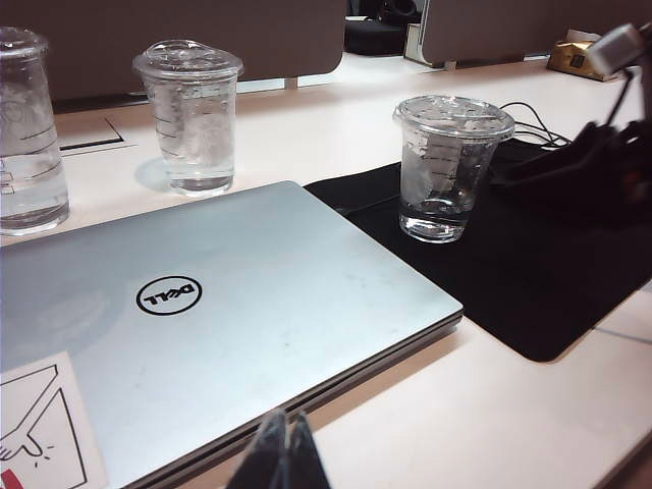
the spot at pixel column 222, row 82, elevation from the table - 11.2 centimeters.
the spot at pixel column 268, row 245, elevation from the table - 2.1 centimeters.
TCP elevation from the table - 13.8 centimeters.
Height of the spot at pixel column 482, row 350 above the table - 0.0 centimeters.
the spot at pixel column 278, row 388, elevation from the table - 2.0 centimeters.
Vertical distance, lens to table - 22.2 centimeters.
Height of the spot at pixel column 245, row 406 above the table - 2.1 centimeters.
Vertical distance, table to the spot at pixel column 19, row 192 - 4.2 centimeters.
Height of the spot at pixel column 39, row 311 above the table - 2.2 centimeters.
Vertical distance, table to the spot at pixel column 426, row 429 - 0.0 centimeters.
